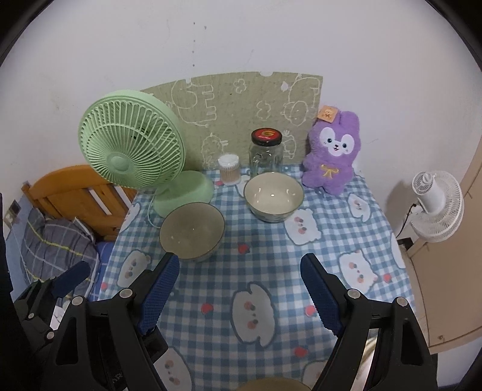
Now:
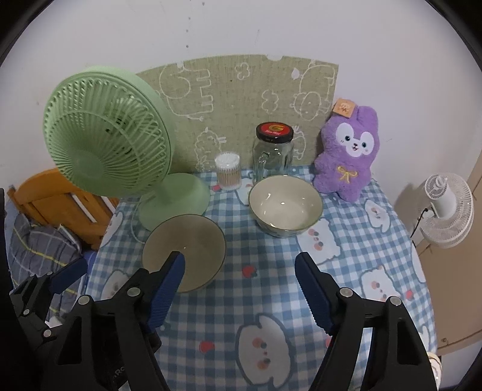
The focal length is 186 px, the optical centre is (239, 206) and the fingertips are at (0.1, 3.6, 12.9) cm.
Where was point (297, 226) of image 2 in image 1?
[282, 212]
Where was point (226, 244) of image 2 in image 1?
[225, 227]
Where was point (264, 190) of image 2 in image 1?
[256, 184]
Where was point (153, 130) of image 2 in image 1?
[171, 139]
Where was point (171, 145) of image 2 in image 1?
[184, 150]
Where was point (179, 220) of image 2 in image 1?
[188, 208]
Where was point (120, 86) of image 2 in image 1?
[144, 106]
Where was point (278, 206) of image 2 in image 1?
[269, 197]
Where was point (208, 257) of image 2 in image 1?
[210, 236]
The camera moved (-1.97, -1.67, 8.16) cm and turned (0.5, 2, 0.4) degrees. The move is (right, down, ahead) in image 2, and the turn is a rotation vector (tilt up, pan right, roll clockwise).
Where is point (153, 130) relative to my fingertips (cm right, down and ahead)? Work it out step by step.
In image 1: (171, 139)
Lens distortion: too large to triangulate
Depth ≈ 17.5 cm
Right of the camera ≈ -9.4 cm
Down from the camera ≈ -8.2 cm
Offset = (right, down, depth) - fingertips = (-9.4, -8.2, 17.5) - (0.1, 3.6, 12.9) = (-9.5, -11.8, 4.6) cm
Would closing now pinch that exact spot? no
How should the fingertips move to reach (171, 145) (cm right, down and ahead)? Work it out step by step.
In image 1: (184, 150)
Lens distortion: small
Without the rotation = (184, 150) rotated by (-0.5, -2, -0.4) degrees = (177, 152)
Disparity in y = 152 - 145 = 7 px, too small to triangulate
Depth ≈ 20.3 cm
Right of the camera ≈ -8.1 cm
Down from the camera ≈ -7.3 cm
Offset = (right, down, depth) - fingertips = (-8.1, -7.3, 20.3) - (0.1, 3.6, 12.9) = (-8.2, -10.9, 7.4) cm
Would closing now pinch that exact spot? no
